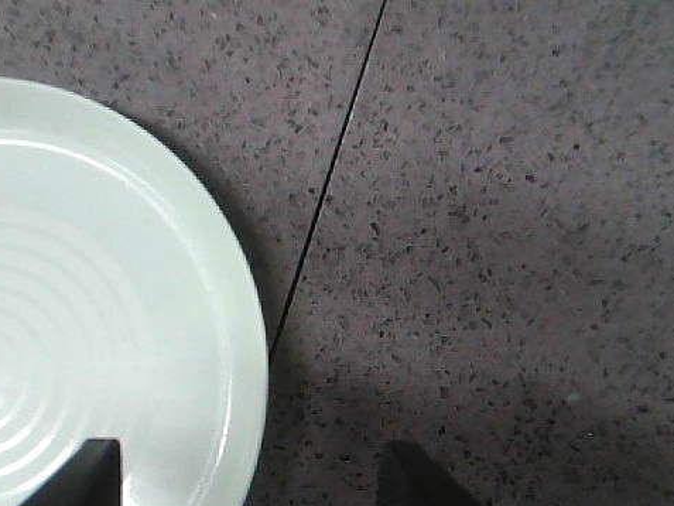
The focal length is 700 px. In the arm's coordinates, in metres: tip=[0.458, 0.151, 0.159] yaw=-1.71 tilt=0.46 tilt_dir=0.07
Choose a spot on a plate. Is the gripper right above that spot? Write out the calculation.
Plate: pixel (26, 283)
Where the gripper would land: (278, 443)
Offset right in the image ≈ -0.079 m
Offset up in the image ≈ 0.047 m
Image right, in the arm's axes = (cos(yaw), sin(yaw)) = (cos(-1.71), sin(-1.71)) = (-0.139, -0.990)
Image up, in the arm's axes = (-sin(yaw), cos(yaw)) = (0.990, -0.139)
Move = offset right × image right + offset up × image up = -0.079 × (-0.139, -0.990) + 0.047 × (0.990, -0.139) = (0.058, 0.072) m
New position = tip + move = (0.458, 0.151) + (0.058, 0.072) = (0.516, 0.223) m
Distance to move = √(0.058² + 0.072²) = 0.092 m
Lined up (within 0.02 m)? 0.092 ≥ 0.02, so no
